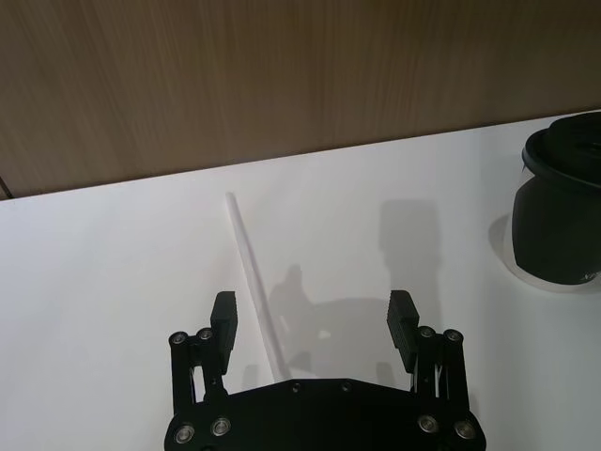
- What is the distance between the camera and the spot at <177, 98>? Reply in plain English.
- In camera coordinates, the spot at <177, 98> has a depth of 35.9 cm.
- Quick one: depth of the straw @ <245, 248>? Reply in plain English.
- In this image, the depth of the straw @ <245, 248> is roughly 31.6 cm.
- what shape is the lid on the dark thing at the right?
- the lid is round.
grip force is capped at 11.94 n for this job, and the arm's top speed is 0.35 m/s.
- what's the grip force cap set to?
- the grip force is capped at 11.94 n.
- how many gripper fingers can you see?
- there are two gripper fingers in view.
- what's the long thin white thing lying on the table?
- it looks like a white straw.
